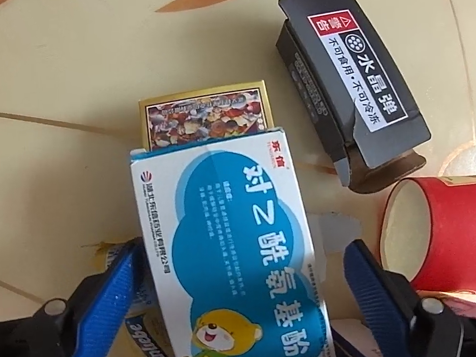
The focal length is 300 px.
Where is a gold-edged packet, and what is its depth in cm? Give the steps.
Position in the image: (205, 117)
Edges: (141, 125), (269, 104)
Apparent size = sqrt((269 - 141)^2 + (125 - 104)^2) = 130 px
Real size ≈ 5.9 cm
Depth = focal length * real size / apparent size = 300 * 5.9 / 130 = 13.6 cm
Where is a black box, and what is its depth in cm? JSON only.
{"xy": [349, 82], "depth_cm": 13.7}
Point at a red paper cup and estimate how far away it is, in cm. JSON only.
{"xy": [473, 235], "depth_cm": 10.1}
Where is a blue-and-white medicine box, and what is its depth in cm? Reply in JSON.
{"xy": [227, 270], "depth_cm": 9.9}
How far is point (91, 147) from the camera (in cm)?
14.6
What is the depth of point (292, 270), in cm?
10.0
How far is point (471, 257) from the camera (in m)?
0.101
